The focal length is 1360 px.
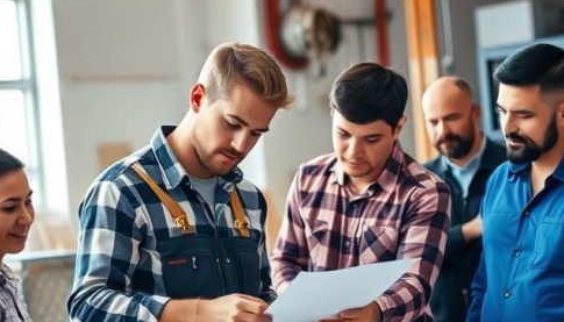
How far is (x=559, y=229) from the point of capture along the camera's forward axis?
10.5 feet

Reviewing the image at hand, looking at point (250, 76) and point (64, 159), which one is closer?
point (250, 76)

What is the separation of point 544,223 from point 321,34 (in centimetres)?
494

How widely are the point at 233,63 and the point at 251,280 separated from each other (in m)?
0.50

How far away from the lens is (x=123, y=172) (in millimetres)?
2910

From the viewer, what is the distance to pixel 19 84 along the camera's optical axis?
753 centimetres

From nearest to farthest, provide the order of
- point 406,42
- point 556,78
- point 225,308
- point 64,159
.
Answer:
point 225,308, point 556,78, point 64,159, point 406,42

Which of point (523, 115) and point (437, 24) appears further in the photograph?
point (437, 24)

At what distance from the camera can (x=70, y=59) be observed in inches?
296

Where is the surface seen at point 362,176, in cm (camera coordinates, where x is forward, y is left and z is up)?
(341, -20, -4)

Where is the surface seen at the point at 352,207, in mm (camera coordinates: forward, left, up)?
(3443, -179, -118)

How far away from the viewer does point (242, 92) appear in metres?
2.85

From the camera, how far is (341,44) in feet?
27.9

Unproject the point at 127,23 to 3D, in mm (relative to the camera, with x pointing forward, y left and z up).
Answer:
(7830, 890, 789)

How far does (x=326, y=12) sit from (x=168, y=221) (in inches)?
210

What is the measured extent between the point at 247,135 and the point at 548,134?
80cm

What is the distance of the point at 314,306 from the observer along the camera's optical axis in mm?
2826

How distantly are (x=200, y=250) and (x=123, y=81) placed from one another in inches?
197

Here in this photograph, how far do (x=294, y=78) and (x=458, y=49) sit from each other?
139cm

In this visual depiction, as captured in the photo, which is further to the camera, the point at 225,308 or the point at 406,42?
the point at 406,42

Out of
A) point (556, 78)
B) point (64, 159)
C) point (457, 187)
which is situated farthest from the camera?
point (64, 159)

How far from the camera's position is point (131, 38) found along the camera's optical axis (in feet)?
25.8

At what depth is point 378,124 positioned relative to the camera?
3338mm
